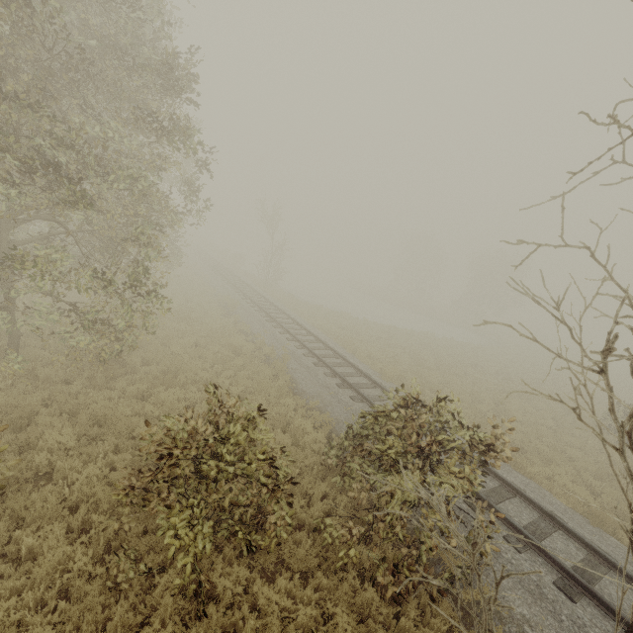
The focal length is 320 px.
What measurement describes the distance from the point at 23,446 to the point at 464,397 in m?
16.7

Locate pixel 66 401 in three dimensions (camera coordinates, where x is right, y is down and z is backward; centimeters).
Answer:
(-660, 223, -836)

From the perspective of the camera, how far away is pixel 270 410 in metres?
10.5

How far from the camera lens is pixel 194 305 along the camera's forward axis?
19.0 m

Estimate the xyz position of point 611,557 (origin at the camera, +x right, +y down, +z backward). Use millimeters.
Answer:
(6923, 5648, -7422)

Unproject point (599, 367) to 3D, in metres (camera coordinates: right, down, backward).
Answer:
(2.60, 0.47, -2.90)

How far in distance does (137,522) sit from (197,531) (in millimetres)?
2508

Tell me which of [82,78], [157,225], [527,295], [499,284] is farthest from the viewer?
[499,284]

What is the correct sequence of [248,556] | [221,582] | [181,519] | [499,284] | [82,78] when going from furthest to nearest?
[499,284] > [82,78] > [248,556] > [221,582] > [181,519]

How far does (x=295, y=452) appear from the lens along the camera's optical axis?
321 inches

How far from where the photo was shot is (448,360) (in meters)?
23.0

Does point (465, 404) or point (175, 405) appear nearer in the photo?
point (175, 405)

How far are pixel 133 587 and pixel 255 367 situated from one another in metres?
8.52

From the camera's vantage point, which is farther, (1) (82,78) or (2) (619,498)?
(2) (619,498)

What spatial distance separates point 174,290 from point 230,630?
19.6 meters

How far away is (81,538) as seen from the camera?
512 centimetres

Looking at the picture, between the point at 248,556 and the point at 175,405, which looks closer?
the point at 248,556

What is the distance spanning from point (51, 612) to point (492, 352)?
32.0m

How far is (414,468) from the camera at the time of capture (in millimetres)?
5973

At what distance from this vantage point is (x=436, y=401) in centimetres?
590

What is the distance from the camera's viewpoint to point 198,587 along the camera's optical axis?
15.2 ft

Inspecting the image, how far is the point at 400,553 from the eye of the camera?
5.47 meters
